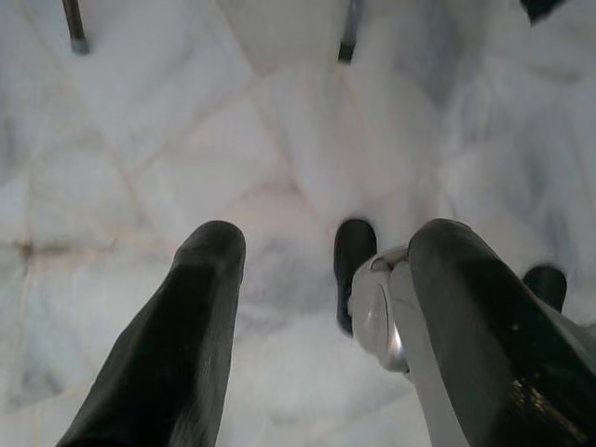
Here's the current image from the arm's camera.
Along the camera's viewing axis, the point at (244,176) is 62.3 centimetres out.
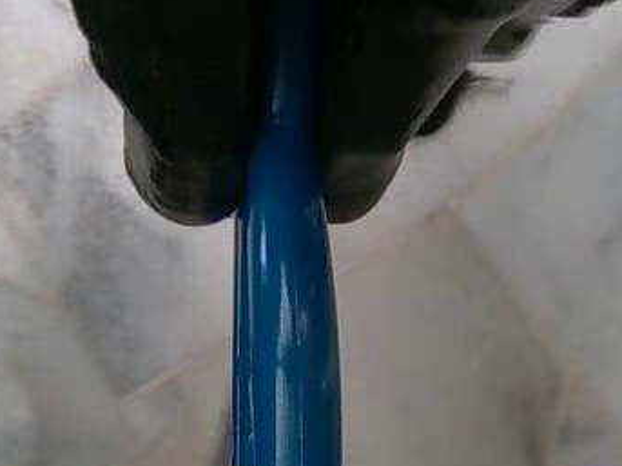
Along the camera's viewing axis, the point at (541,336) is 60.3 centimetres out.
